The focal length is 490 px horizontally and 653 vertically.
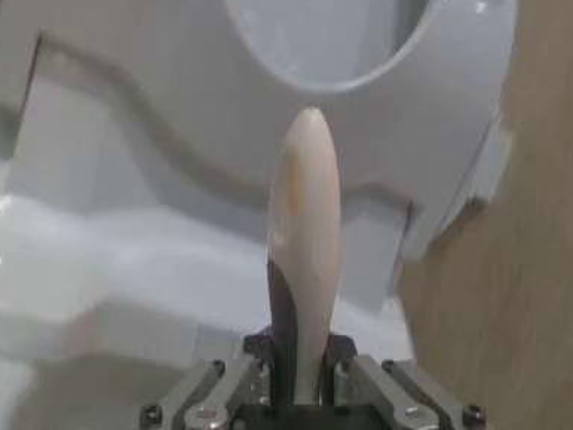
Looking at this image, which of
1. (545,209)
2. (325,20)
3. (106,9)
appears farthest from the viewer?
(545,209)

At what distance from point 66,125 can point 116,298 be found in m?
0.096

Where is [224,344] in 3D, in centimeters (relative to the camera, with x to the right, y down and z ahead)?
(-4.9, 7.5, 37.3)

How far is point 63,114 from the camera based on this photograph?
12.67 inches

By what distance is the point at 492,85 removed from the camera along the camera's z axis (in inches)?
15.71

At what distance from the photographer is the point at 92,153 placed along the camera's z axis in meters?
0.336

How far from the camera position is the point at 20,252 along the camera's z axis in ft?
1.000

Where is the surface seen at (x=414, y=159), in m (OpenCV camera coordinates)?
(0.106, -0.035, 0.403)

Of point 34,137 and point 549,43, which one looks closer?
point 34,137

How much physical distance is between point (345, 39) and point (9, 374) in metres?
0.322

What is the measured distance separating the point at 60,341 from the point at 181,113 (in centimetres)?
14.1

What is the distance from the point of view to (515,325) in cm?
63.0

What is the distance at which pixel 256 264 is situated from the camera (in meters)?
0.407

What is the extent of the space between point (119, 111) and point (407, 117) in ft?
0.724

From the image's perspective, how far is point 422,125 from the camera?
39.1cm

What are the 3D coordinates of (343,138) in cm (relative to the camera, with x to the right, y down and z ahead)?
(4.4, -4.5, 38.0)

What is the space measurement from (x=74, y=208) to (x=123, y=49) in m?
0.091

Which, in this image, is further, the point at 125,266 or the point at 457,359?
the point at 457,359

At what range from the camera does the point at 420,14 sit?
1.311 feet

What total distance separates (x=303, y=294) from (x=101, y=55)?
22.7cm

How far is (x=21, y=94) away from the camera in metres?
0.312

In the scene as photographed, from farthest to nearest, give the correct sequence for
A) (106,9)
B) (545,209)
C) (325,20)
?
(545,209)
(325,20)
(106,9)

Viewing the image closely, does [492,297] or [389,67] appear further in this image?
[492,297]
